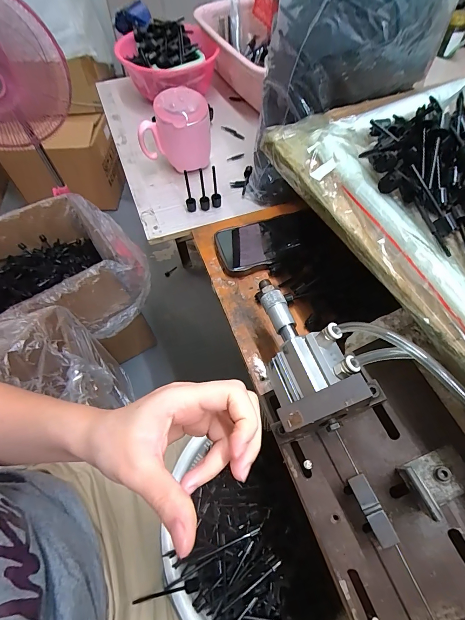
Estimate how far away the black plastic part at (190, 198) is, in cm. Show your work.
Edges: (186, 171), (191, 212)
Actual size: about 6.2 cm
Size in pixels = sqrt((191 - 186)^2 + (212 - 171)^2) = 41 px
Focal length: about 310 px
Distance = focal length * actual size / size in pixels = 310 * 6.2 / 41 = 46.9 cm
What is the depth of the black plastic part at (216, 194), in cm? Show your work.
Edges: (213, 165), (217, 208)
Actual size: about 6.4 cm
Size in pixels = sqrt((217 - 213)^2 + (208 - 165)^2) = 43 px
Distance = focal length * actual size / size in pixels = 310 * 6.4 / 43 = 46.1 cm
